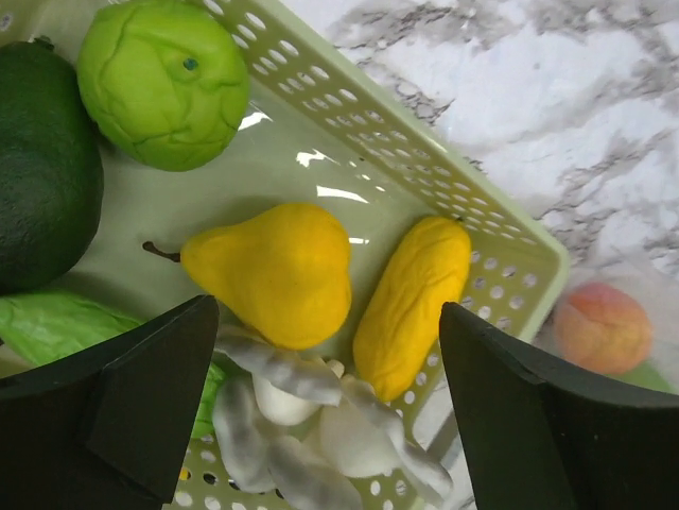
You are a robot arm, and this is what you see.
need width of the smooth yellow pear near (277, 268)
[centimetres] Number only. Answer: 7.2
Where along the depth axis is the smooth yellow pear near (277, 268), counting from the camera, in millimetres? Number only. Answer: 191
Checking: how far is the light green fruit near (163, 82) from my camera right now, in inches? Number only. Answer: 5.8
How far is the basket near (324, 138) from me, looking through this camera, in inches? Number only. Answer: 9.5
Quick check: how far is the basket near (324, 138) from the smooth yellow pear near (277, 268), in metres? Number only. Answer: 0.092
